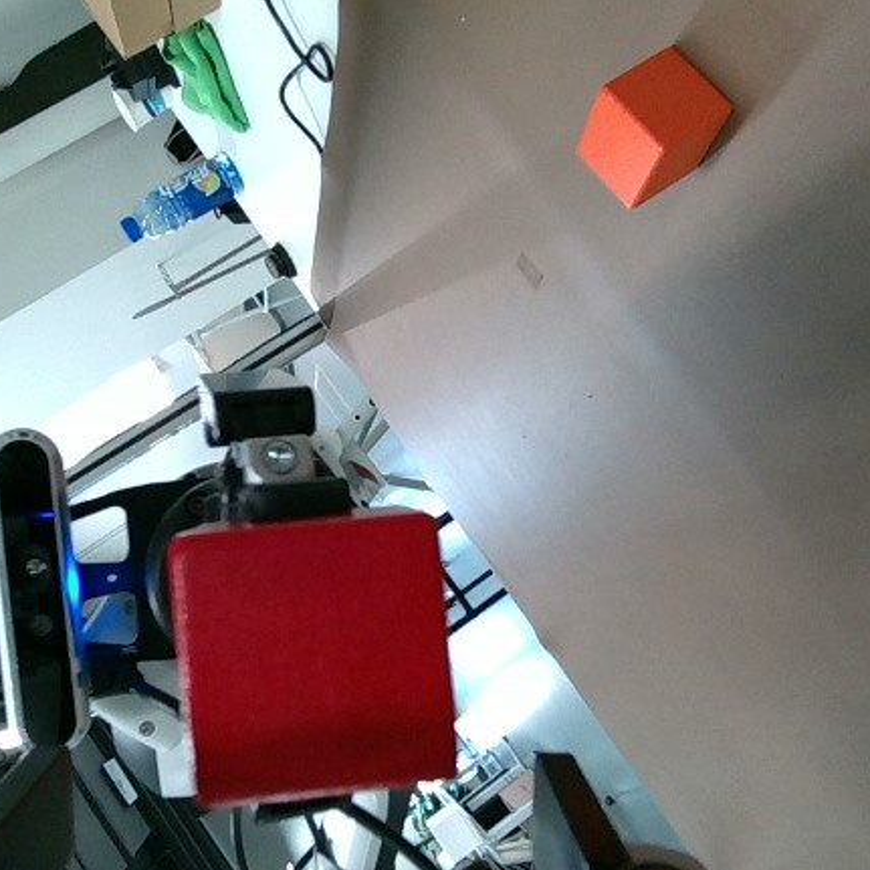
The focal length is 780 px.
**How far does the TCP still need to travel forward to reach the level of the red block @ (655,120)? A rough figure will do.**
26cm.

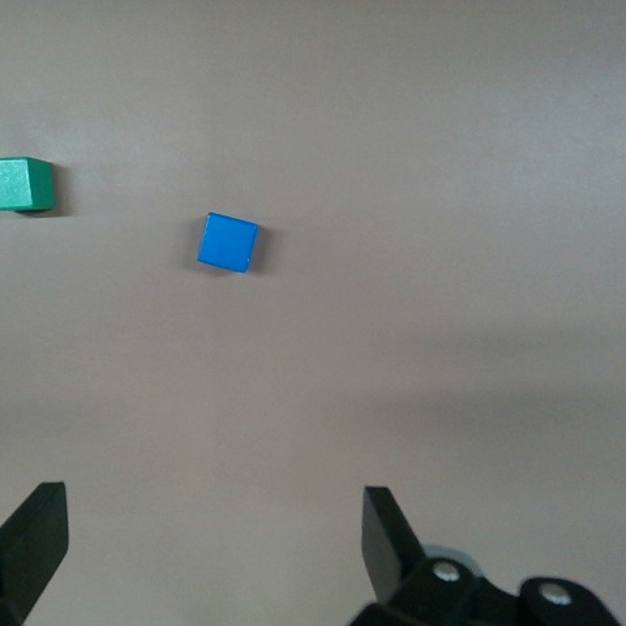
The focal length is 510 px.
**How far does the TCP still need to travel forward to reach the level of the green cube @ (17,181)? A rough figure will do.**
35cm.

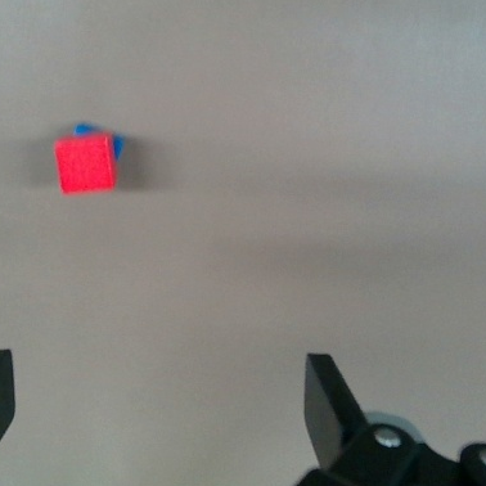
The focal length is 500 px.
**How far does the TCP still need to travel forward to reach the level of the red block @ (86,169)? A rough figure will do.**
31cm.

